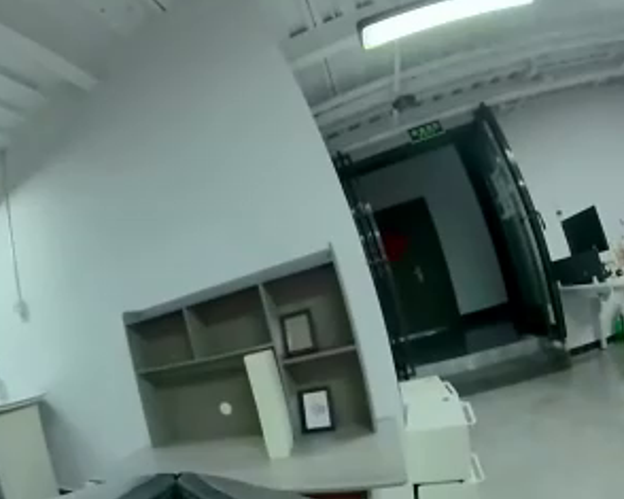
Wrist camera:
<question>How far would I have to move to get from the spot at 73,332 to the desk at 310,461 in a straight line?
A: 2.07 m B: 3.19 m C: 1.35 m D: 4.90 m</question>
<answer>C</answer>
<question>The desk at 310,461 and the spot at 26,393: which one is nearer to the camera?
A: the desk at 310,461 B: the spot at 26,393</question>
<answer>A</answer>
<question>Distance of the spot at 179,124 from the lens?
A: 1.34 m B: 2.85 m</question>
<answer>A</answer>
